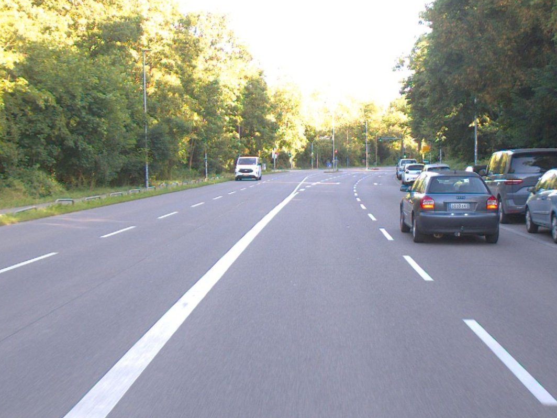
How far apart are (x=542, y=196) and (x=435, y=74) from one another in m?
22.6

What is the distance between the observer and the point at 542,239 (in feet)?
57.4

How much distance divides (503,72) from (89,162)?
22030mm

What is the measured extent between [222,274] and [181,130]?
48012mm

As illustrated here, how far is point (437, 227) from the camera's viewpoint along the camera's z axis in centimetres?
1562

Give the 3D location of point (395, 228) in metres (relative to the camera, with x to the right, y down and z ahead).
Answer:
(2.86, 0.45, 20.56)

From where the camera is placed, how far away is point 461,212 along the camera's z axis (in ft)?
51.2

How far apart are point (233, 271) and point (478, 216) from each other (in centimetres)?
559

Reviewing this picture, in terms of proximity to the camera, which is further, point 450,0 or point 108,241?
point 450,0

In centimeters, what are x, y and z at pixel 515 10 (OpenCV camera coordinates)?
(924, -734, 3212)

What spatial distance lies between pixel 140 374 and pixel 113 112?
38.9 meters

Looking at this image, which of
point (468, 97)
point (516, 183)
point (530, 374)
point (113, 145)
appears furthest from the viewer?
point (113, 145)

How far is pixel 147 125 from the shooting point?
55.3m

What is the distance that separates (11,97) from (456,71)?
1995 cm

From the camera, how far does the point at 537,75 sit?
28.5 metres

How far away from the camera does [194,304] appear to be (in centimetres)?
944

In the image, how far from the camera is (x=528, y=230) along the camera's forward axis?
64.9 feet

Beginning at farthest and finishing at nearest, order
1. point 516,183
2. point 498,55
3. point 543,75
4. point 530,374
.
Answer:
point 498,55 → point 543,75 → point 516,183 → point 530,374

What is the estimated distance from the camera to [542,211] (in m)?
18.0

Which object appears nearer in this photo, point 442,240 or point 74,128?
point 442,240

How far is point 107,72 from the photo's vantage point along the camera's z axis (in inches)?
1744

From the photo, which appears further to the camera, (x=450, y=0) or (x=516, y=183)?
(x=450, y=0)

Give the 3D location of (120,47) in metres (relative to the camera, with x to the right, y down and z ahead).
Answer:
(-10.17, -9.89, 54.74)
